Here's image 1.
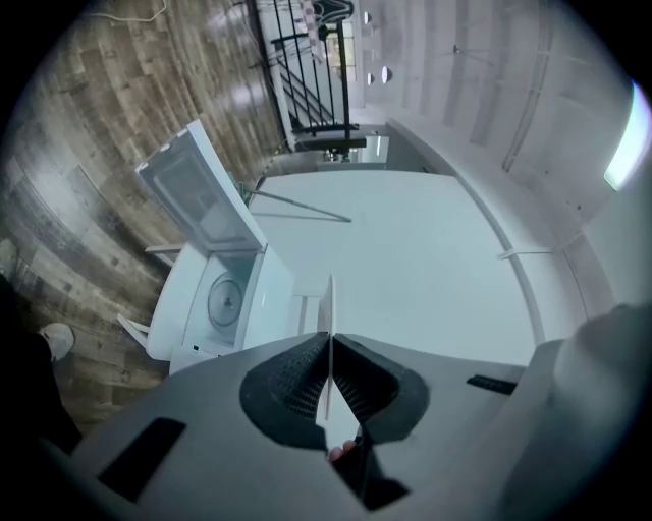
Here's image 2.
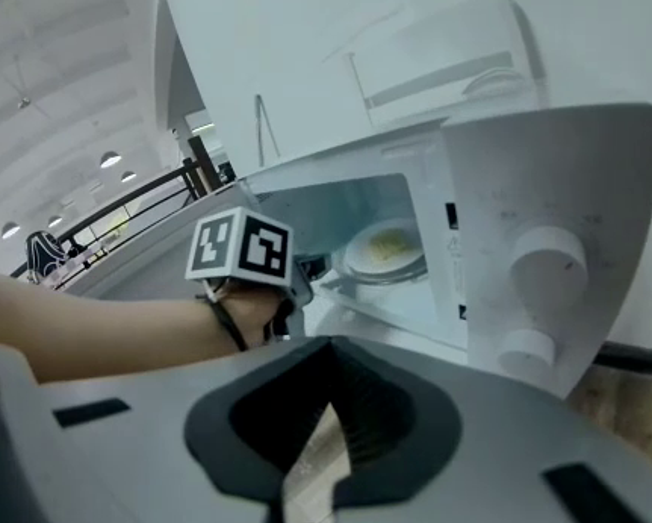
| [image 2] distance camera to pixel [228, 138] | 1.140 metres |
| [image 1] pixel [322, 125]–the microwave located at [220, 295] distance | 2.712 metres |
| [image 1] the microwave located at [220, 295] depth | 0.475 metres |
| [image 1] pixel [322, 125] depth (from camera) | 1.975 metres |
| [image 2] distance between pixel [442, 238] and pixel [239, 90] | 1.060 metres |
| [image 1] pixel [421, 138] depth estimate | 1.777 metres |
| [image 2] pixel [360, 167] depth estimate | 0.164 metres |
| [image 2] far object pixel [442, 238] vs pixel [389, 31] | pixel [389, 31] |
